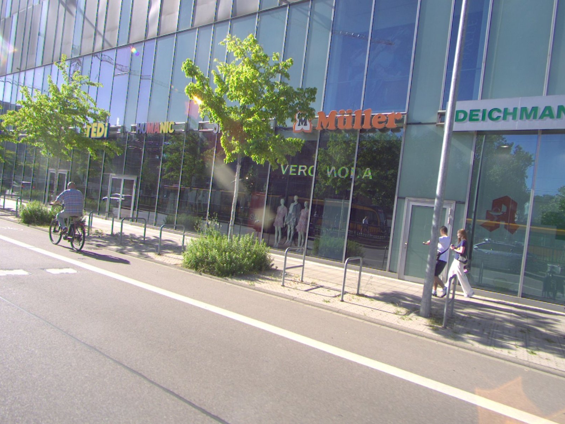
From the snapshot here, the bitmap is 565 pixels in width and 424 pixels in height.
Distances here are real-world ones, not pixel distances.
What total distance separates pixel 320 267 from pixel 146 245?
5981 mm

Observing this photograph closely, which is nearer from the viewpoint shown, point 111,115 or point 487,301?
point 487,301

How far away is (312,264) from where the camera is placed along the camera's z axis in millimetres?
11506

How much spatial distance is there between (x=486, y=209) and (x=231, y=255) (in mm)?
6862

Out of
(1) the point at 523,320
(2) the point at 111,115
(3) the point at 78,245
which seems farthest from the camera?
(2) the point at 111,115

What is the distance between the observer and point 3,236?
1060 cm

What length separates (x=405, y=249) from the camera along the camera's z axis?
1026cm

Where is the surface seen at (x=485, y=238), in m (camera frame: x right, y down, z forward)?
(5.50, 0.70, 9.13)

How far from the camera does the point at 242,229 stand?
87.4ft

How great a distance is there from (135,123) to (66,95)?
392cm

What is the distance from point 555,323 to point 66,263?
1048 centimetres

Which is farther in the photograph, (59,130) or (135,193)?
(135,193)

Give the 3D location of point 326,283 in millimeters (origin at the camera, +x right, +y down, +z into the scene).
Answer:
(1106, 1740, 8655)

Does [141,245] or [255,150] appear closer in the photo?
[255,150]

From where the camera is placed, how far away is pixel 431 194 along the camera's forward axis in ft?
32.7

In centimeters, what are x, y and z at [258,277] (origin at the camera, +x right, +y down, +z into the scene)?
(-60, 156, 871)

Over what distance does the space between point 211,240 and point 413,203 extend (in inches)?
234

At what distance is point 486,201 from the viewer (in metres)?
9.13

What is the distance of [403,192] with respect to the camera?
10460 mm

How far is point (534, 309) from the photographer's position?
8028 mm

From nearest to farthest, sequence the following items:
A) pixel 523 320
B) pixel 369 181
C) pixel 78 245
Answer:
pixel 523 320, pixel 78 245, pixel 369 181

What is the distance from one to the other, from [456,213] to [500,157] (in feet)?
5.99

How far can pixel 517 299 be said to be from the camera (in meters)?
8.52
